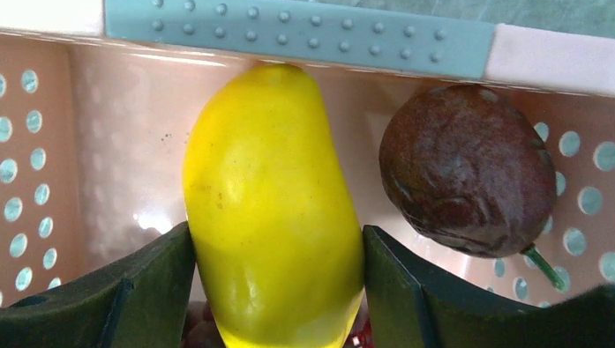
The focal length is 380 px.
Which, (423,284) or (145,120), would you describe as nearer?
(423,284)

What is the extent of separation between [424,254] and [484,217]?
0.235 feet

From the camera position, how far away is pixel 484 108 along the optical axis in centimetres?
12.4

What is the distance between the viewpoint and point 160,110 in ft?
0.53

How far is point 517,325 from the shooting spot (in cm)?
4.6

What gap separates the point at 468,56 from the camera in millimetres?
80

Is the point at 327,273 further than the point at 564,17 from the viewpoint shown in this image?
No

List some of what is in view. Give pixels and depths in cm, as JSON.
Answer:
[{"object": "brown round fruit", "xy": [467, 168], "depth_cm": 12.0}, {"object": "yellow fruit", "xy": [273, 212], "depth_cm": 11.7}]

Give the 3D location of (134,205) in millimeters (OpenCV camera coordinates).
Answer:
(-80, 15, 174)

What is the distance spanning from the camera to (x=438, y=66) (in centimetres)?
8.1

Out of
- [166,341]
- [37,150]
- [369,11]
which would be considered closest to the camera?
[369,11]

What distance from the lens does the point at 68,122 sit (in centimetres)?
15.8

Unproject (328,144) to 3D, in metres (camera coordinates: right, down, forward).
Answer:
(0.007, -0.010, 0.131)

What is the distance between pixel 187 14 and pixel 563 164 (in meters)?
0.13

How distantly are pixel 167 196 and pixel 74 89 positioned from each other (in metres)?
0.06

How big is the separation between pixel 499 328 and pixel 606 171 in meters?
0.10

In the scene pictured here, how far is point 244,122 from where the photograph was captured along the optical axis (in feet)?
0.39

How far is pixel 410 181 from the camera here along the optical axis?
13.2 cm
